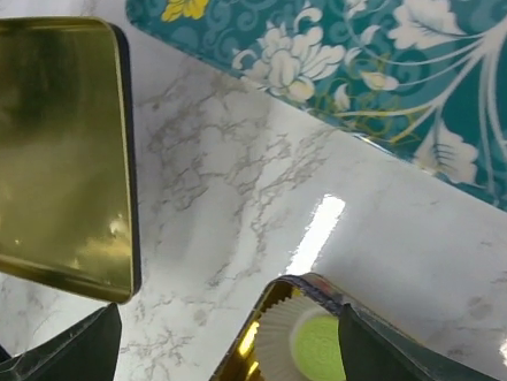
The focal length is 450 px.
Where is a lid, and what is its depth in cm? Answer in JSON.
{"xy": [43, 183], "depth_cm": 31.8}
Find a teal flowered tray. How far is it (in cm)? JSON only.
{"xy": [471, 77], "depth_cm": 25.9}
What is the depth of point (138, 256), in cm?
29.4
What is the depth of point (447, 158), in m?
0.266
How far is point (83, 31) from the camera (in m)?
0.259
